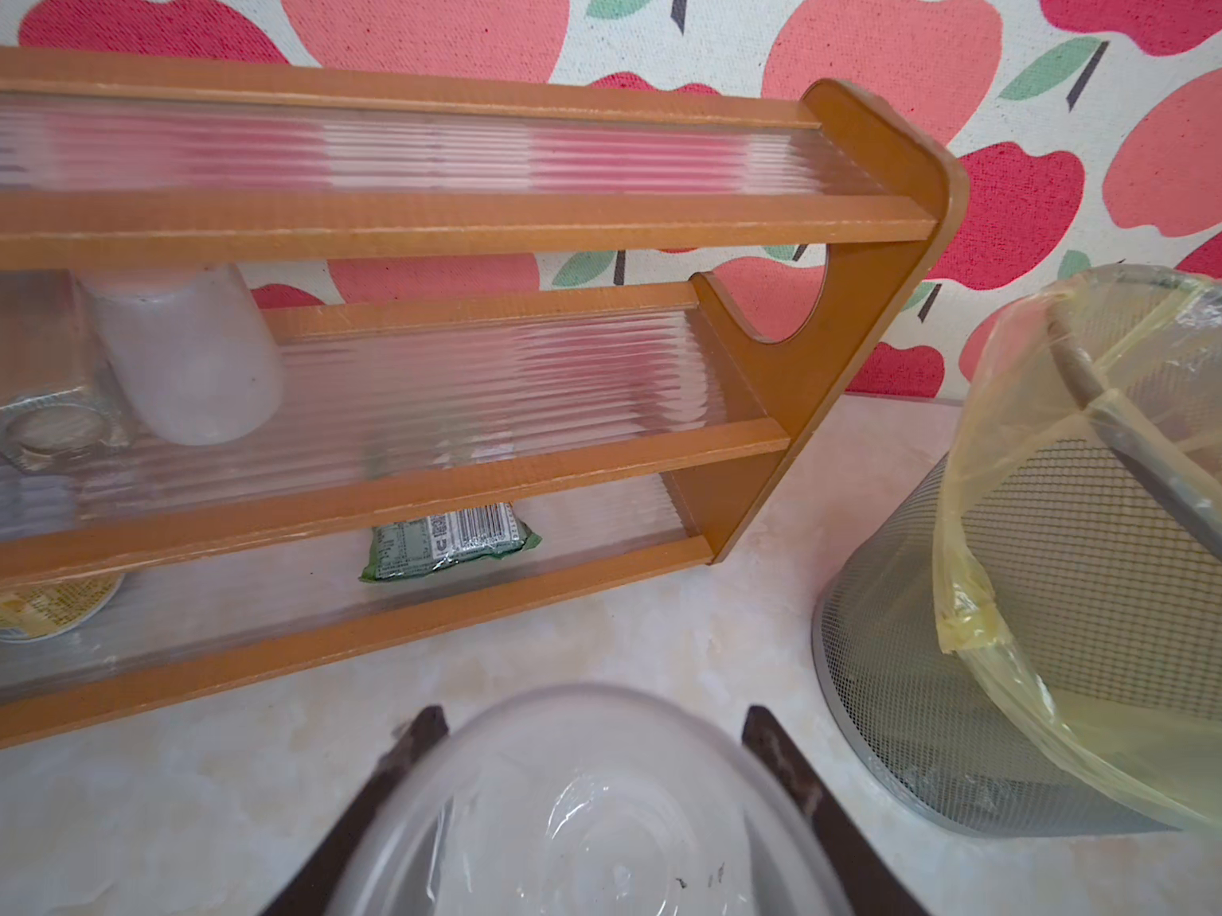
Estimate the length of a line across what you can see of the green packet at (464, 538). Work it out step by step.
Physical span ≈ 10.9 cm
Edges: (368, 558), (528, 526)
Apparent span = √((528 − 368)² + (558 − 526)²) = 163 px
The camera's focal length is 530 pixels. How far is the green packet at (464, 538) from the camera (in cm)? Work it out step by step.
Distance = focal length × physical span / apparent span = 530 × 10.9 / 163 = 35.4 cm
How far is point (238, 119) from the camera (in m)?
0.18
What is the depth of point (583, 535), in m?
0.43
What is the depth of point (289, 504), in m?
0.24
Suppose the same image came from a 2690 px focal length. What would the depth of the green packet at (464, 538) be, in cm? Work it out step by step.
Distance = focal length × physical span / apparent span = 2690 × 10.9 / 163 = 179.9 cm
